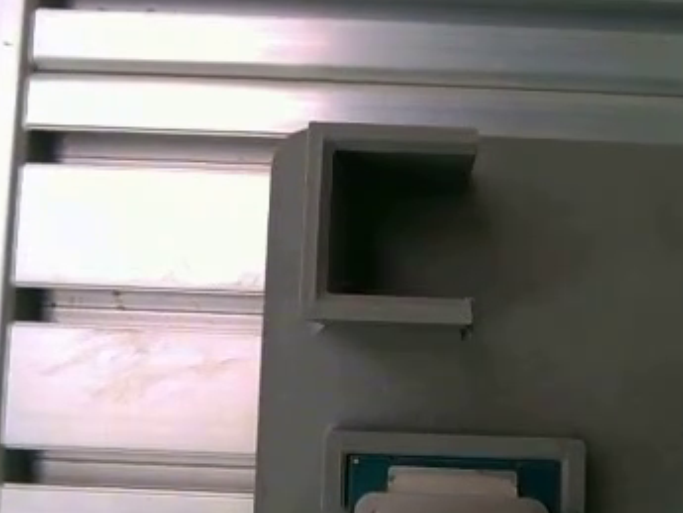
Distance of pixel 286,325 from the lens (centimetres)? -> 19.0 cm
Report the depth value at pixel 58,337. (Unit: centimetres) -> 20.2 cm
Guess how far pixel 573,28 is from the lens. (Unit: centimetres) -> 19.9 cm
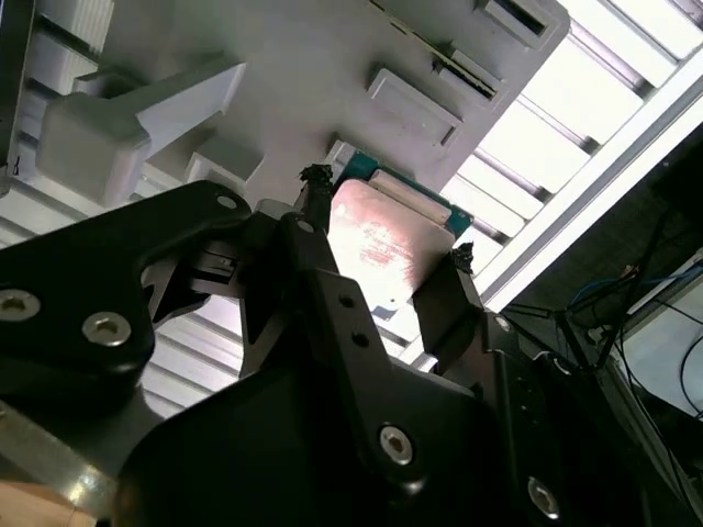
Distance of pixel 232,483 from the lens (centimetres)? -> 5.5 cm
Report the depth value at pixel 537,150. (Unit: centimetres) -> 27.1 cm
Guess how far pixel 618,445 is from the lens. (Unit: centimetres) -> 8.9 cm
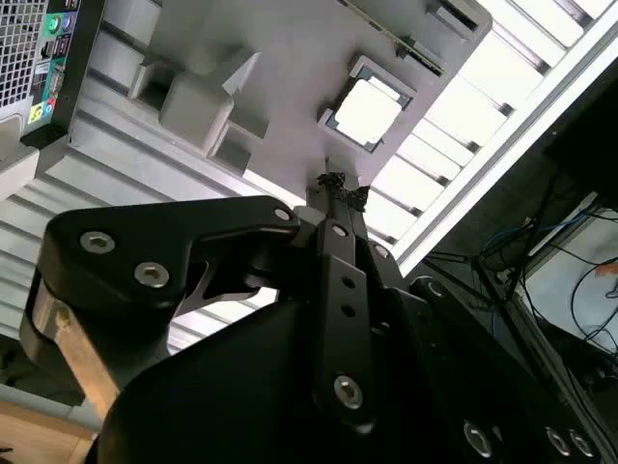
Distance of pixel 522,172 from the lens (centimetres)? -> 125.7 cm
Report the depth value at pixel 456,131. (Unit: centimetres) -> 33.8 cm
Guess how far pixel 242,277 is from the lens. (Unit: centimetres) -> 11.0 cm
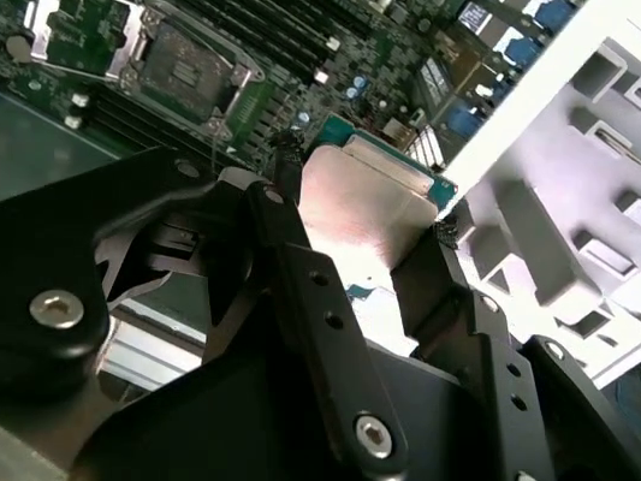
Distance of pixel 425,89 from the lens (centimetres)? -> 29.9 cm
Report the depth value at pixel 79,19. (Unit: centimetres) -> 34.1 cm
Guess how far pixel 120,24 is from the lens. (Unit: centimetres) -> 34.0 cm
